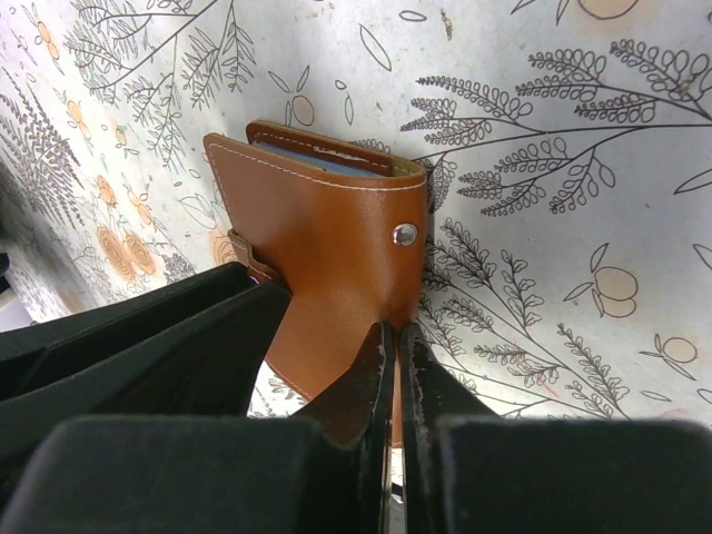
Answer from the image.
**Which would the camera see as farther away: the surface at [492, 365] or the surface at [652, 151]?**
The surface at [492, 365]

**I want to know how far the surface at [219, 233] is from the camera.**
Approximately 0.217 m

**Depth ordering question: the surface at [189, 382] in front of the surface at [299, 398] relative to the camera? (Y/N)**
Y

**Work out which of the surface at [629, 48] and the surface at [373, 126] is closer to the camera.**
The surface at [629, 48]

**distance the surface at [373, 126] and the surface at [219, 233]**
Approximately 0.110 m

